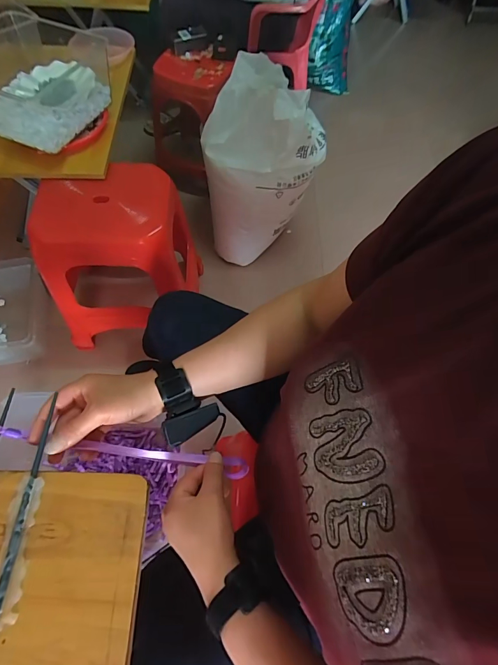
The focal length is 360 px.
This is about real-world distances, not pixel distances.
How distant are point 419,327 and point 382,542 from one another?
0.124m

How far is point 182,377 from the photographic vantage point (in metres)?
0.427

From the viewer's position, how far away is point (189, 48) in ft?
4.096

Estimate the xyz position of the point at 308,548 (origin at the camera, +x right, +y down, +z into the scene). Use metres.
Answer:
(0.041, 0.149, 0.261)

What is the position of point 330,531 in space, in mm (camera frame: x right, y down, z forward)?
(52, 127, 241)

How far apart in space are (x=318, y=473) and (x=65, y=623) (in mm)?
265

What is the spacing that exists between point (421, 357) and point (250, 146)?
973mm

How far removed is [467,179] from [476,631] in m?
0.232

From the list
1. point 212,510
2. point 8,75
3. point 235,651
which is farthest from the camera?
point 8,75

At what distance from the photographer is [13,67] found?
99.5 cm

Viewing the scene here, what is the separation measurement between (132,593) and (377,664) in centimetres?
22.2

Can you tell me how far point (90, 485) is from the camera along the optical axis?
370 millimetres

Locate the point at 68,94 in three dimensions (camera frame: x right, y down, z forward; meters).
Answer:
(-0.444, -0.586, 0.861)

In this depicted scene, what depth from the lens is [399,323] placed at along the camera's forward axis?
0.758 ft

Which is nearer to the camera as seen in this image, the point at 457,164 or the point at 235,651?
the point at 457,164

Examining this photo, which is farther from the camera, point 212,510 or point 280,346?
point 280,346

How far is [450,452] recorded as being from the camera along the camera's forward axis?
0.633 feet

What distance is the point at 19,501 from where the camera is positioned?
0.356m

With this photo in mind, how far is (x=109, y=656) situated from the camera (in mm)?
317

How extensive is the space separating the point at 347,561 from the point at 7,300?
4.521 ft

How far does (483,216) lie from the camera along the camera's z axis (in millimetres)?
206

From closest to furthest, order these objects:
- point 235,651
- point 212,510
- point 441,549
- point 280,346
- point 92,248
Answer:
point 441,549
point 235,651
point 212,510
point 280,346
point 92,248
